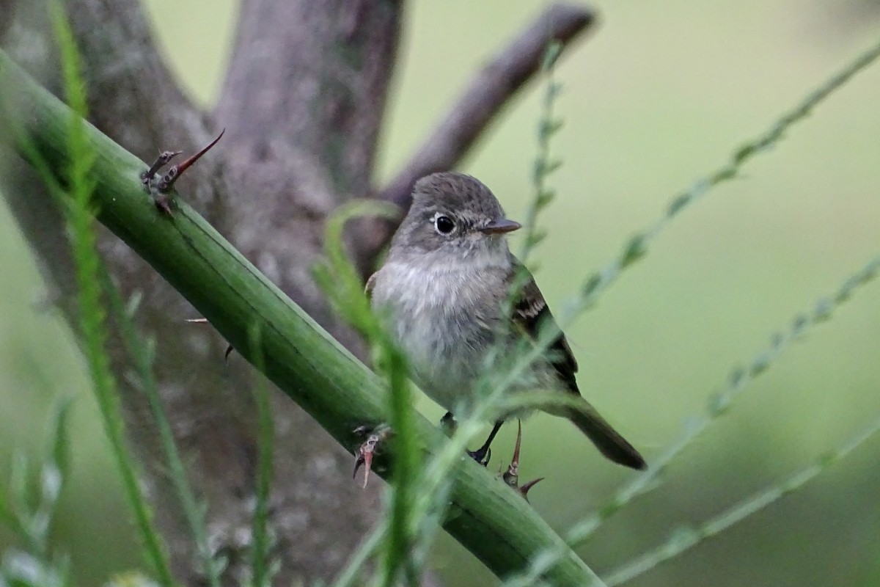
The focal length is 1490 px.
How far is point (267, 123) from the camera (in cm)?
51.6
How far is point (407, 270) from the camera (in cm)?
46.2
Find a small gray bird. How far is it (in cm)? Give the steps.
Pixel: (470, 301)
Endpoints: (409, 210), (636, 468)
Size in pixels = sqrt((636 - 409)^2 + (468 - 210)^2) = 344 px
Real size: about 10.5 cm
Depth = focal length * real size / size in pixels = 1490 * 10.5 / 344 = 45.5 cm
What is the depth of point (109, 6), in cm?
37.7
